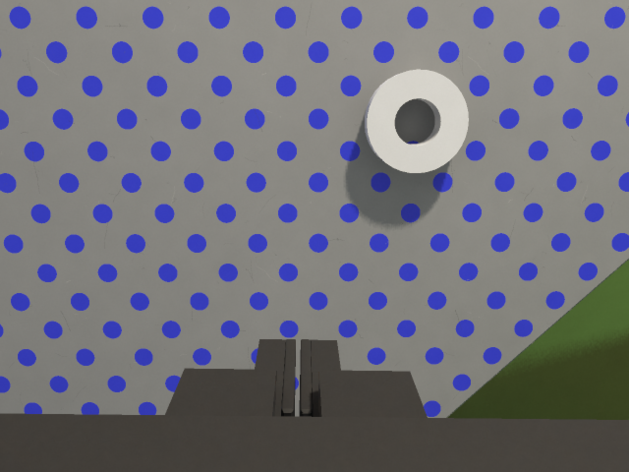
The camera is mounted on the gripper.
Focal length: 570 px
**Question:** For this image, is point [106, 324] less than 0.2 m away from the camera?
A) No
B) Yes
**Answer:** A

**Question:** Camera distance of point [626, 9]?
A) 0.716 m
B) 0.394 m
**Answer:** B

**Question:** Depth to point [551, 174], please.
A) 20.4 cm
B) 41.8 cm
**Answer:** B

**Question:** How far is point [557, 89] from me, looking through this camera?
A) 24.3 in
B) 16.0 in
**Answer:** B

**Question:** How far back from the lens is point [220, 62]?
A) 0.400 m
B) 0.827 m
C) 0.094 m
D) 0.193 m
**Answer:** A

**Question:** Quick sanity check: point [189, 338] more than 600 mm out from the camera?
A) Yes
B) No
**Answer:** B

